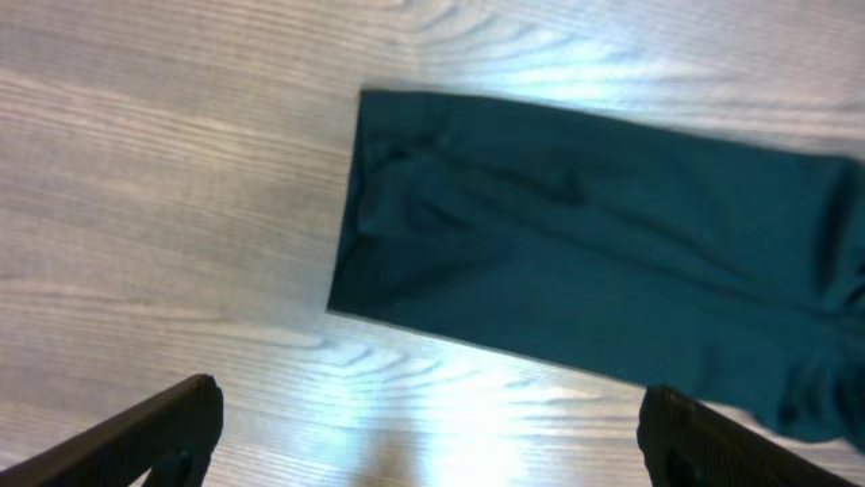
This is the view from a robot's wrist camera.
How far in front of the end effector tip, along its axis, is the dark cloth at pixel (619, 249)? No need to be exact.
25 centimeters
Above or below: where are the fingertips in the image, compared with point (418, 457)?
above
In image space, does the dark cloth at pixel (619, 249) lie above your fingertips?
yes
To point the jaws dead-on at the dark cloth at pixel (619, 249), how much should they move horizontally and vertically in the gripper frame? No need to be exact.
right: 15 centimeters, down: 9 centimeters
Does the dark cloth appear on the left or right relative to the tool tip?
right
